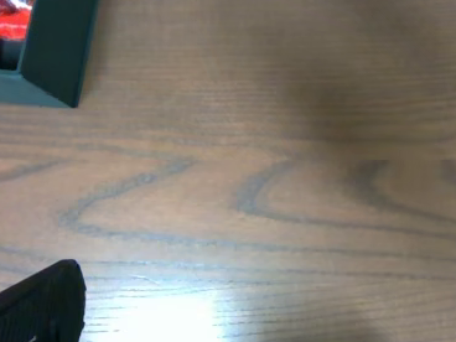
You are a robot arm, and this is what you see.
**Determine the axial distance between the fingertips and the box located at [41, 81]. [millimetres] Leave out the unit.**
199

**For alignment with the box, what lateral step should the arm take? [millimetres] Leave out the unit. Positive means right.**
-163

